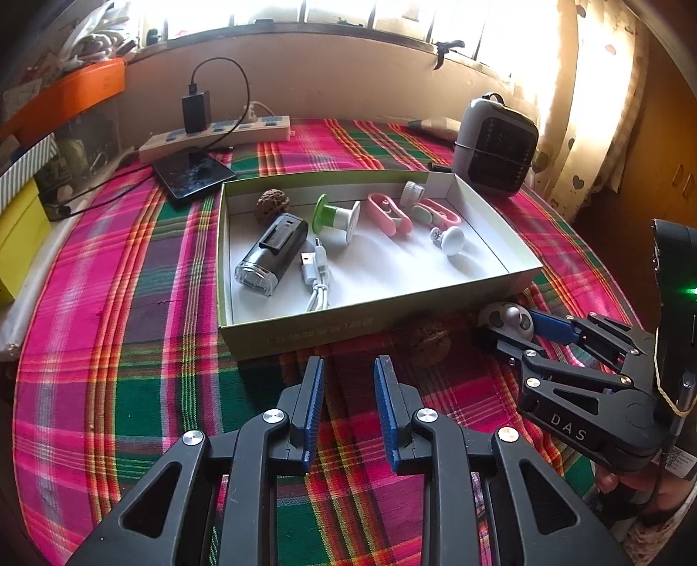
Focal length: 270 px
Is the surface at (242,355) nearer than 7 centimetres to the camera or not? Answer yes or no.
no
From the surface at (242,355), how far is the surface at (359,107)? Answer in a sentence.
The segment joining the surface at (242,355) and the surface at (359,107) has a length of 56.6 centimetres.
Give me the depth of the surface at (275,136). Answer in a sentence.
Seen from the camera, the surface at (275,136) lies at a depth of 34.2 centimetres.
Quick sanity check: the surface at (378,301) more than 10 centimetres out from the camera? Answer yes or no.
yes
